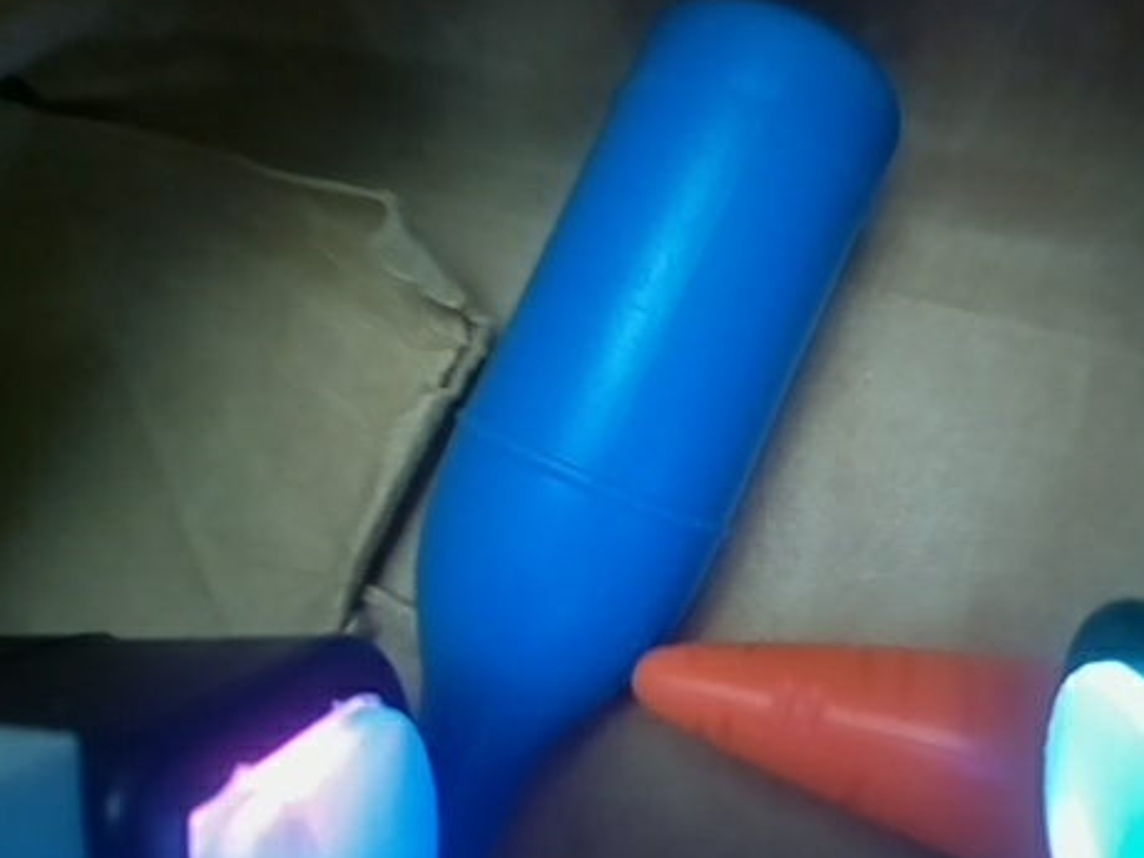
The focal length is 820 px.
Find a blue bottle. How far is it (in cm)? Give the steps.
Location: (618, 419)
Edges: (462, 410), (719, 536)
Span in the image = sqrt((719 - 462)^2 + (536 - 410)^2) = 286 px
True span ≈ 3.1 cm
Distance = focal length * true span / span in the image = 820 * 3.1 / 286 = 8.9 cm
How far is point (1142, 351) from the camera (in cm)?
11.1
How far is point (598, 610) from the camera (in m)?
0.084
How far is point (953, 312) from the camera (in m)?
0.114
